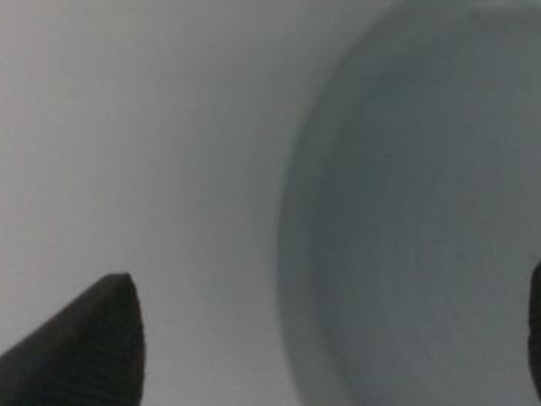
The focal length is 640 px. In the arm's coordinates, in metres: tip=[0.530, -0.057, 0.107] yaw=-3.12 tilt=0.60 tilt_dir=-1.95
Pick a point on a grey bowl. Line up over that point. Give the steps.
Grey bowl: pixel (530, 181)
Going straight down, the gripper lands at: (274, 293)
Offset right in the image ≈ 0.088 m
Offset up in the image ≈ 0.033 m
Image right, in the arm's axes = (cos(yaw), sin(yaw)) = (cos(-3.12), sin(-3.12)) = (-1.000, -0.022)
Image up, in the arm's axes = (-sin(yaw), cos(yaw)) = (0.022, -1.000)
Move = offset right × image right + offset up × image up = 0.088 × (-1.000, -0.022) + 0.033 × (0.022, -1.000) = (-0.087, -0.035) m
Target = tip + move = (0.530, -0.057) + (-0.087, -0.035) = (0.443, -0.092) m
Length of the move = √((-0.087)² + (-0.035)²) = 0.094 m
Lined up to begin with (within 0.02 m)? 0.094 ≥ 0.02, so no
